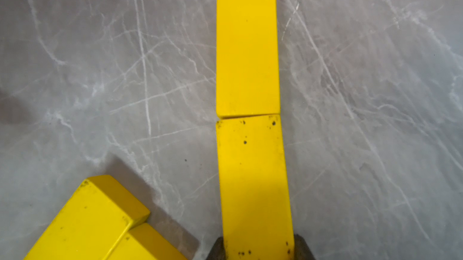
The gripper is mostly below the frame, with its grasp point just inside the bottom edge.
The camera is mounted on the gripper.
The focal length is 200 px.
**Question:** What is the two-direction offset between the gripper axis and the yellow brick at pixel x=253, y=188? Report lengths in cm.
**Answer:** Move 0.4 cm to the left and 2.6 cm up.

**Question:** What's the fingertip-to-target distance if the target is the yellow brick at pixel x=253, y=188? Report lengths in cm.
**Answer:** Around 2.8 cm, I'd say.

